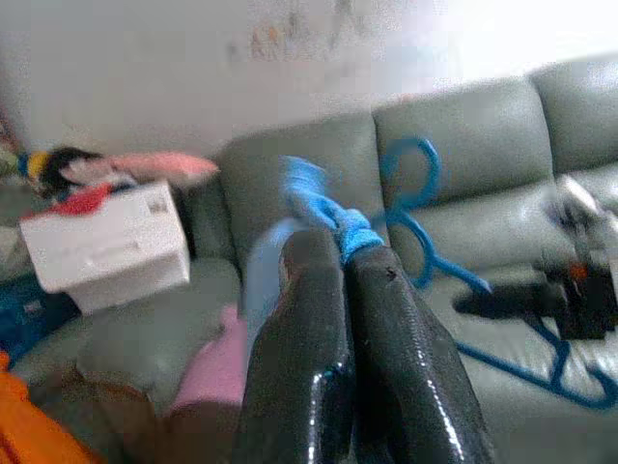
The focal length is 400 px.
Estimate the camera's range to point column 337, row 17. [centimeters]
112.9

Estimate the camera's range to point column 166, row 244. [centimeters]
97.2

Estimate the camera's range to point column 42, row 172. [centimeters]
123.2

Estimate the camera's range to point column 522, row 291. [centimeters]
31.6

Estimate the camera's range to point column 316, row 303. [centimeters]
6.5

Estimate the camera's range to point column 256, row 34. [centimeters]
115.8

